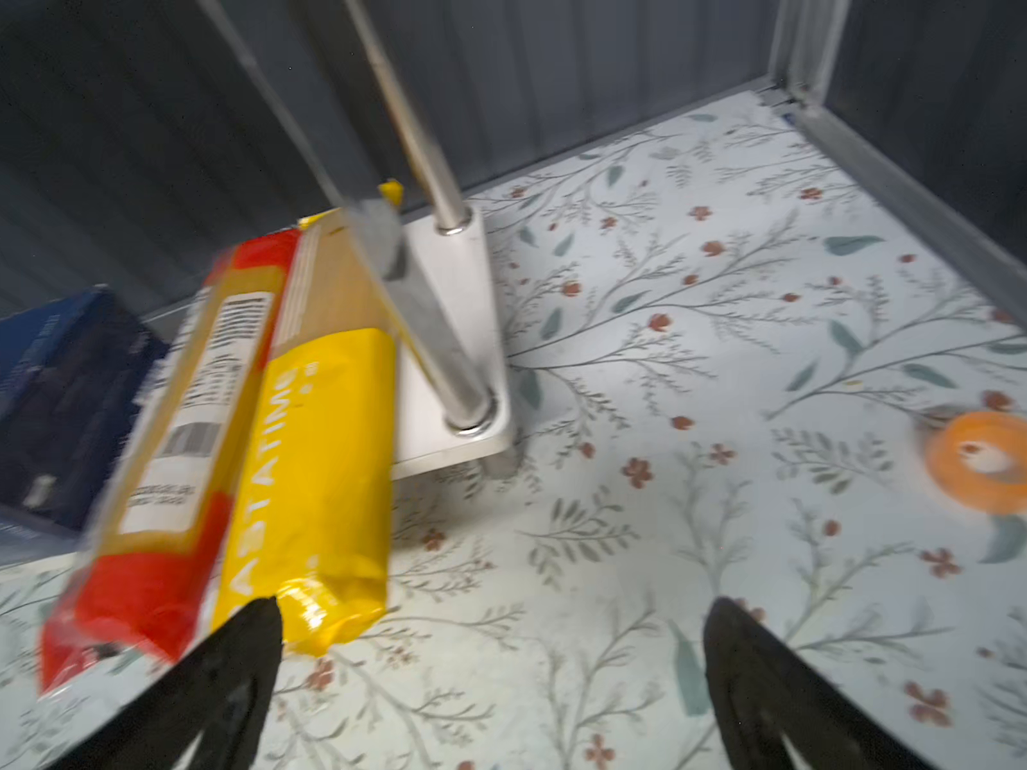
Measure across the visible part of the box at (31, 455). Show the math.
Actual span ≈ 15.4 cm
Endpoints: (31, 310), (31, 558)
Span in the image = 558 - 310 = 248 px
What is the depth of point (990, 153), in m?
0.289
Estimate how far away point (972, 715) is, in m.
0.162
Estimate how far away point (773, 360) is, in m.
0.259
